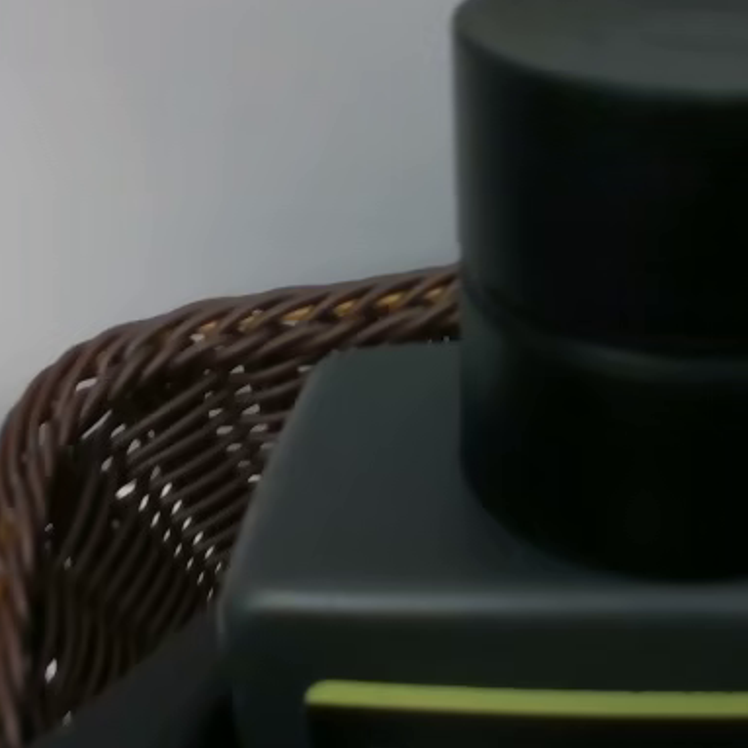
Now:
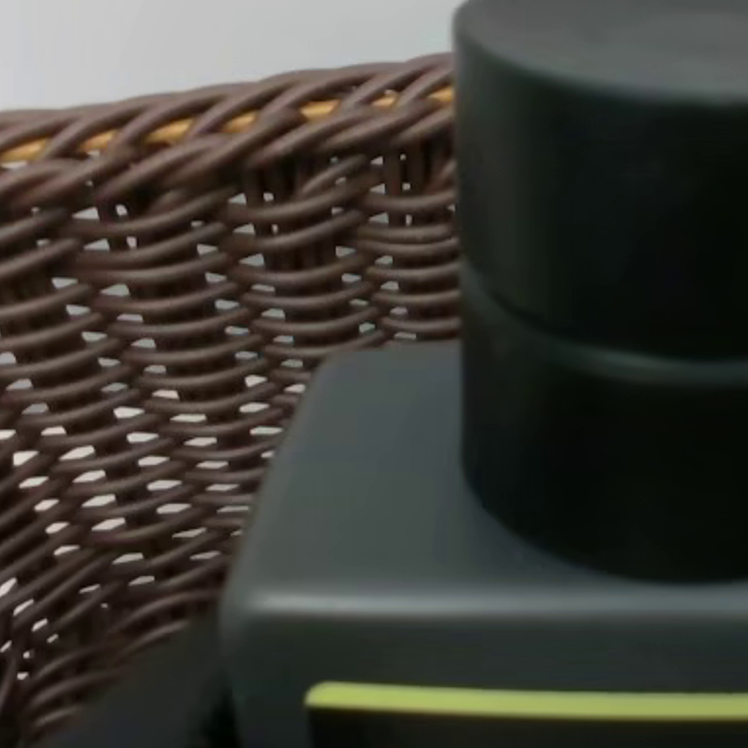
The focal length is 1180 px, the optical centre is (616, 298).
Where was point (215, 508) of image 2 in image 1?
hidden
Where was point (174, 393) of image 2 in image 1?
hidden
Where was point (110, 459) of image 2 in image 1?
hidden
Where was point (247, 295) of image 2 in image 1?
hidden
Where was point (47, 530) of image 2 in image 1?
hidden
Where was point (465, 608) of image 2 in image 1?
moved
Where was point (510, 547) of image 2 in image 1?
moved
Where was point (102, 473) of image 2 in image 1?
hidden
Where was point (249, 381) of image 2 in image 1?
hidden
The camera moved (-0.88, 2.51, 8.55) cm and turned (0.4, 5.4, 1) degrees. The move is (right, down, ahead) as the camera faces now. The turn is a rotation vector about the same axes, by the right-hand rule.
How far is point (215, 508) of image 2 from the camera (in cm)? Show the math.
In image 1: hidden, so can't triangulate
Estimated depth: about 22.9 cm
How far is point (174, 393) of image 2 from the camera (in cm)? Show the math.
In image 1: hidden, so can't triangulate
Estimated depth: about 21.5 cm
